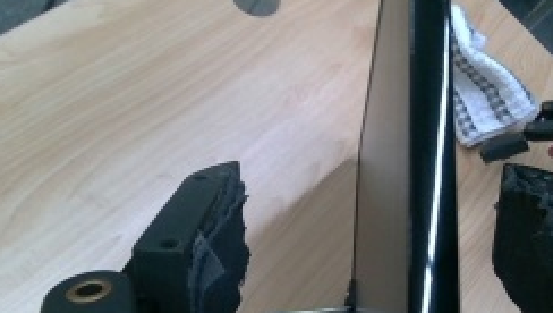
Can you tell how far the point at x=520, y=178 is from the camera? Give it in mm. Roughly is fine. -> About 96 millimeters.
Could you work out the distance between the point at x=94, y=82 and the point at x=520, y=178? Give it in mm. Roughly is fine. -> About 388 millimeters.
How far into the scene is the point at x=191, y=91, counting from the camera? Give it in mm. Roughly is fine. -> About 440 millimeters.
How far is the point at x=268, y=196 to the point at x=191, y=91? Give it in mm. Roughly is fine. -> About 113 millimeters.
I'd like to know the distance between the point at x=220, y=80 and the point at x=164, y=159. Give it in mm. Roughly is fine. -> About 91 millimeters.
